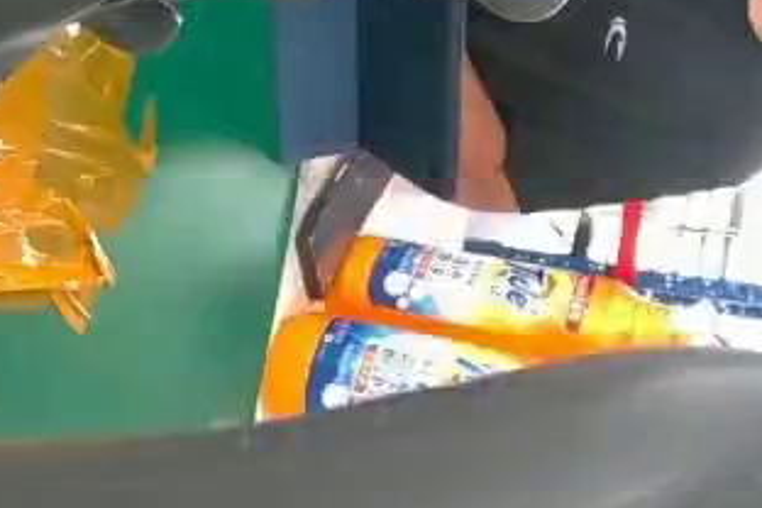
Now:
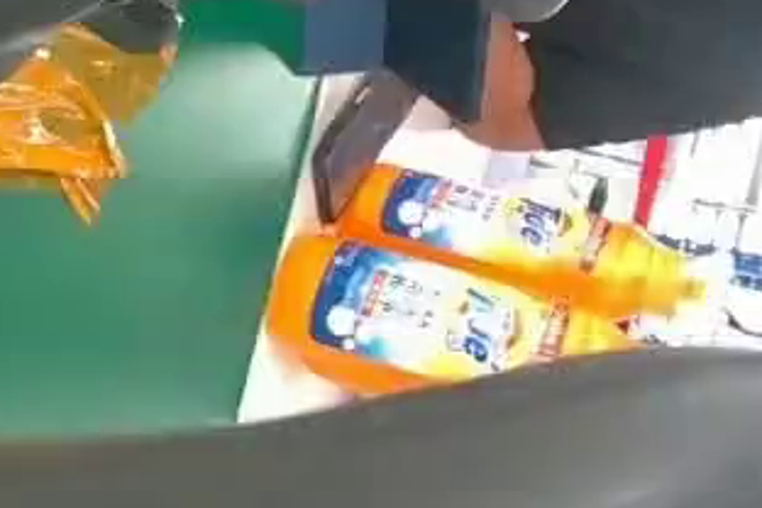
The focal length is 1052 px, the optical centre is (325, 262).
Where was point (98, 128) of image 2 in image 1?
[86, 240]
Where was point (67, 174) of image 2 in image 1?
[58, 289]
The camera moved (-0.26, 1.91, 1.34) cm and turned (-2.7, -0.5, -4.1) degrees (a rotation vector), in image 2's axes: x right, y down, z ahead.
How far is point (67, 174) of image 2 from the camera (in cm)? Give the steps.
Match in image 1: (58, 289)
Lens distortion: small
Corrected for the turn = (58, 289) rotated by (2.7, 0.5, 4.1) degrees = (68, 221)
Parallax in y = 221 - 174 = 47 px
Pixels from centre = 221 - 262 = -41 px
Depth = (focal length * move down - pixels from centre * move ahead) / parallax = (1052 * 1.91 - (-41) * 1.34) / 47 = (2009.32 - (-54.94)) / 47 = 2064.26 / 47 = 43.9 cm
